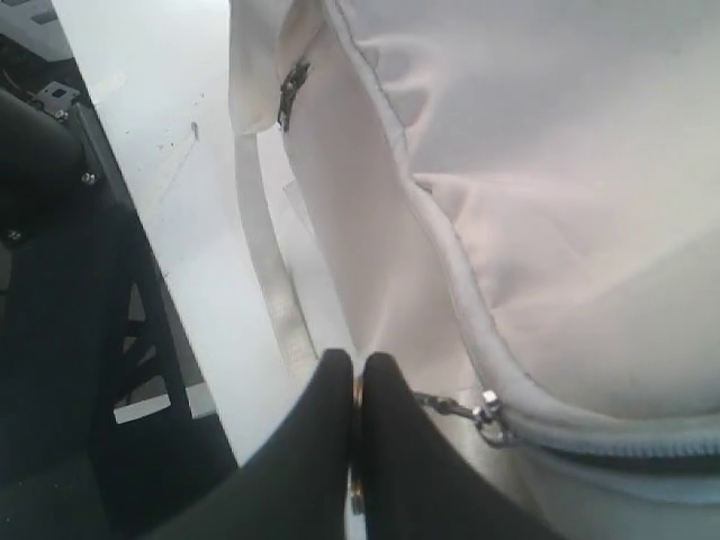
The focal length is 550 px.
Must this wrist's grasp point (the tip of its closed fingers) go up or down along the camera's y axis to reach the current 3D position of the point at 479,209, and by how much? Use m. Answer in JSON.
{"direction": "up", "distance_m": 0.045}

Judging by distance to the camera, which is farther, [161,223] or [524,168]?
[161,223]

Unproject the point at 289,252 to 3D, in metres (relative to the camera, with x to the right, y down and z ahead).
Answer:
(-0.044, 0.004, 0.352)

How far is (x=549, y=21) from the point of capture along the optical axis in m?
0.23

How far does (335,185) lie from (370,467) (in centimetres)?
21.4

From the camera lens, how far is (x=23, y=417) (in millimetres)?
440

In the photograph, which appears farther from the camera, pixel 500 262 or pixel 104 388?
pixel 104 388

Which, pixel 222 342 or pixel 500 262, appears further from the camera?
pixel 222 342

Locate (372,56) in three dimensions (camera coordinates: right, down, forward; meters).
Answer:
(0.006, -0.077, 0.224)

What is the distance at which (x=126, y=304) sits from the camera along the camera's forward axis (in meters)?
0.45

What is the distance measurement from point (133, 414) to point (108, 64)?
290 mm

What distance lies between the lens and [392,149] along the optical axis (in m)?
0.22

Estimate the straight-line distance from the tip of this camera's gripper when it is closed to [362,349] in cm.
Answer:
18.7

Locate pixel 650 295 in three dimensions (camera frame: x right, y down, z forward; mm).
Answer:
(83, 14, 160)

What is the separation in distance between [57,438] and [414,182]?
38.5 centimetres

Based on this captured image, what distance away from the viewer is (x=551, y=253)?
182mm

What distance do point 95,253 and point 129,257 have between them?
0.081ft

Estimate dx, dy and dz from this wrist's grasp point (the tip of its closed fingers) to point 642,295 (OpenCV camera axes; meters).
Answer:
(0.083, -0.018, 0.041)

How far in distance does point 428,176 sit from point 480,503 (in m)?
0.15

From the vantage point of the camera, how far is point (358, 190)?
27.9 centimetres

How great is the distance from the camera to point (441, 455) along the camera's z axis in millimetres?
80

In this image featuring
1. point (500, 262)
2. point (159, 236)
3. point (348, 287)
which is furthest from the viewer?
point (159, 236)

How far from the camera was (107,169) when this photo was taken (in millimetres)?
443

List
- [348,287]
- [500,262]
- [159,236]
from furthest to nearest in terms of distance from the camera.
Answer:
[159,236] → [348,287] → [500,262]

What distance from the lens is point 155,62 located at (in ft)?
1.48

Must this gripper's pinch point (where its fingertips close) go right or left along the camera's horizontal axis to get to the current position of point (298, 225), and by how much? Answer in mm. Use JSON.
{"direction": "left", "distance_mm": 38}

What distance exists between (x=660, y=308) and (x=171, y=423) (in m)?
0.38
